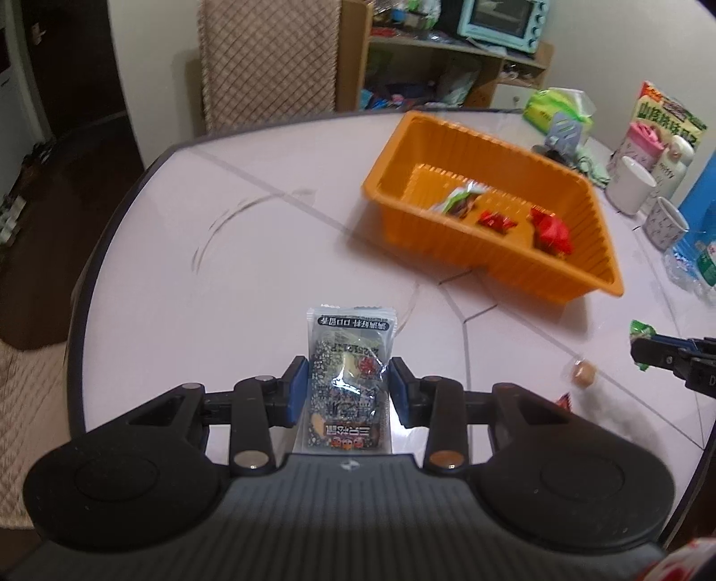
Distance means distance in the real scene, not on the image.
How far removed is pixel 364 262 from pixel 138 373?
22.8cm

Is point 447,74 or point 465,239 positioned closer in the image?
point 465,239

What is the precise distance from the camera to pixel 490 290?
1.022 feet

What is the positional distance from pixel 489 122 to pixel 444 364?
536 millimetres

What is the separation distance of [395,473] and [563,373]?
0.29 m

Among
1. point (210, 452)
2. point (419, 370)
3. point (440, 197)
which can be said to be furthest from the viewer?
point (440, 197)

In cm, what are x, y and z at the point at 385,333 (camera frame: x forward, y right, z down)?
(15.5, 1.7, 2.4)

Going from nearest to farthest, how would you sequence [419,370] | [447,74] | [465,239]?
[419,370]
[465,239]
[447,74]

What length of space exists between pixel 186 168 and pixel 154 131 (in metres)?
0.96

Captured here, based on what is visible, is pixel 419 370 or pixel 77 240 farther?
pixel 77 240

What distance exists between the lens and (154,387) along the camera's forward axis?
222mm

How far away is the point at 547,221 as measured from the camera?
1.136ft

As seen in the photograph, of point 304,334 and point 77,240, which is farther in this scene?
point 77,240

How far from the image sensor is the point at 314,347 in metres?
0.15

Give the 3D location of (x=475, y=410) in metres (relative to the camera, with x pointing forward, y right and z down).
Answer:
(0.090, 0.038, 0.039)

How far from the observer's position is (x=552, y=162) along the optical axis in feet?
1.20

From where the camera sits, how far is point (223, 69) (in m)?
0.79

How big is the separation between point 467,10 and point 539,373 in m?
1.20

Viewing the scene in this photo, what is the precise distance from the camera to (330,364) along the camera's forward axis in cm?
14.8

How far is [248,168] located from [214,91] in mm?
676

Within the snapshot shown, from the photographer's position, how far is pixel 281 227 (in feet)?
1.10

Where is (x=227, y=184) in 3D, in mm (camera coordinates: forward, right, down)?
(370, -147, -118)

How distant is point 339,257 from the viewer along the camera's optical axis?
318 mm
